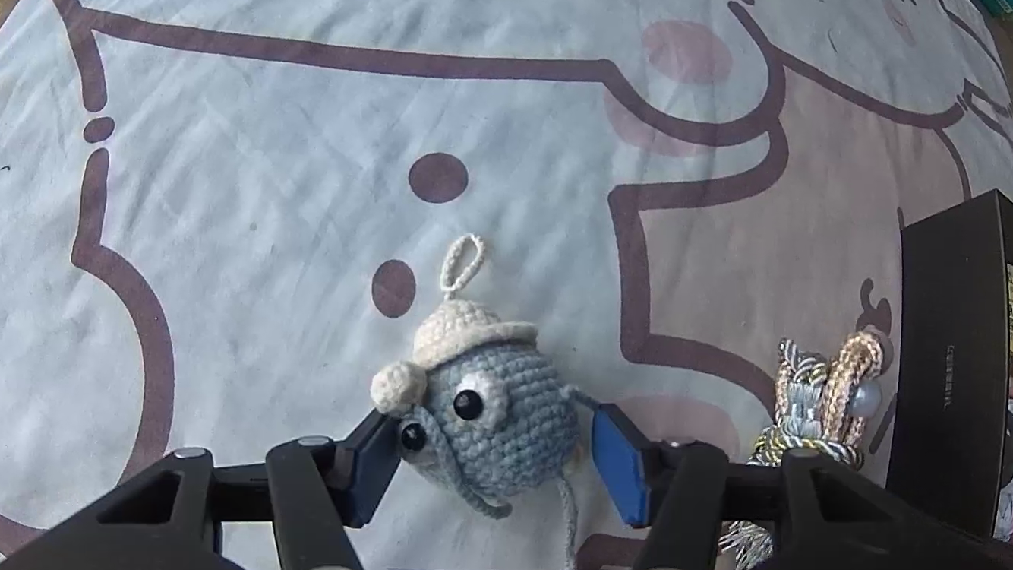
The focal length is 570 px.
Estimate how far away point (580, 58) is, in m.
0.227
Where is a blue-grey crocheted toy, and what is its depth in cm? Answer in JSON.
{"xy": [484, 407], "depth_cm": 13.8}
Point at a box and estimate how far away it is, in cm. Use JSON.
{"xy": [948, 445], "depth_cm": 18.8}
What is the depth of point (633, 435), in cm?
11.9
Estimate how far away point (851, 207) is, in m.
0.245
